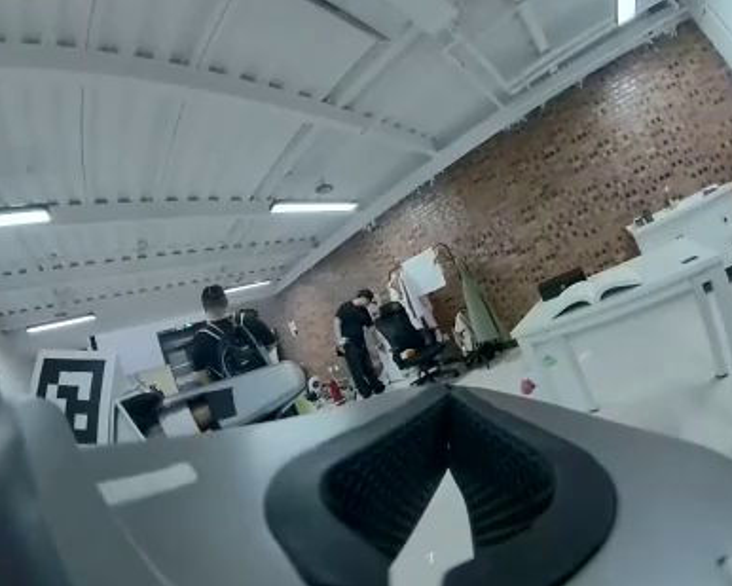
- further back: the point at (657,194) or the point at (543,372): The point at (657,194)
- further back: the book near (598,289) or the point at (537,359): The point at (537,359)
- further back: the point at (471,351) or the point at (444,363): The point at (444,363)
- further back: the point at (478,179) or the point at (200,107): The point at (478,179)
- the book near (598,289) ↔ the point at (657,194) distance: 2.2 meters
